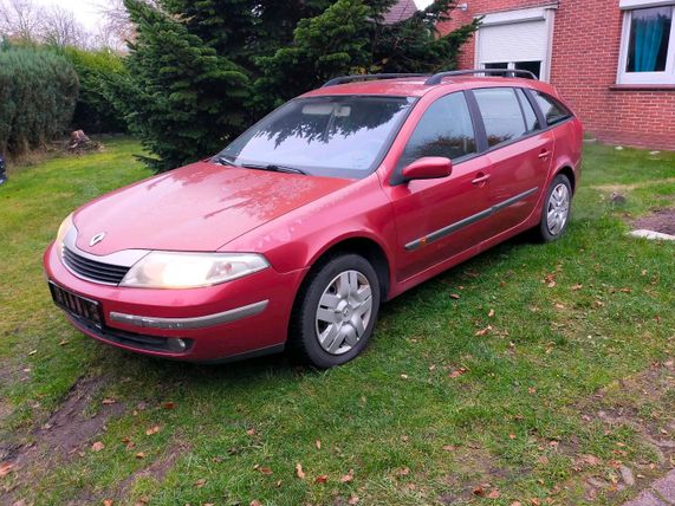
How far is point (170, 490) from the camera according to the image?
2.48 meters

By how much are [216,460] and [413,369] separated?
1.23 meters

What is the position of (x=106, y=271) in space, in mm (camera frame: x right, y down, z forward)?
(-1198, 95, 2954)

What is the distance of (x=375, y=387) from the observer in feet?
10.2

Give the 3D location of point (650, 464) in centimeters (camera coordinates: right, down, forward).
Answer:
(139, 94, 249)

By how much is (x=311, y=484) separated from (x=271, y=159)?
231 cm

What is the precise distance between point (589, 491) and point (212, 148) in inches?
225

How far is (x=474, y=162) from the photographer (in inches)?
163

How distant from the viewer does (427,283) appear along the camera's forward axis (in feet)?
14.9

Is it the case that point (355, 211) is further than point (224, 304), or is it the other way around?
point (355, 211)

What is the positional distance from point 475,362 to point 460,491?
1.05 metres

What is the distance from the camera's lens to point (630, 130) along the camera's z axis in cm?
1054

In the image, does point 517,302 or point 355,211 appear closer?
point 355,211

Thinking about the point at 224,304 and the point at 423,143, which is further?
the point at 423,143

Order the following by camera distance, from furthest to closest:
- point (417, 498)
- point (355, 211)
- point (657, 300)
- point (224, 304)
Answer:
point (657, 300)
point (355, 211)
point (224, 304)
point (417, 498)

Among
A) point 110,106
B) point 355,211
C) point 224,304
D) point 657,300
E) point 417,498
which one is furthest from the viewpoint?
point 110,106

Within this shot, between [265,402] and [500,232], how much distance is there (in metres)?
2.51

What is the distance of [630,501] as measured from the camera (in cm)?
228

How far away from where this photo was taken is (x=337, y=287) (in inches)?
128

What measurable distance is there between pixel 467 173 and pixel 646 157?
721 centimetres

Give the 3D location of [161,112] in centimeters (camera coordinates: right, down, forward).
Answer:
(-202, -161, 648)

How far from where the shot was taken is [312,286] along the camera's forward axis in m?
3.10

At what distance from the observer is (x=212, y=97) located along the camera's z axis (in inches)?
256
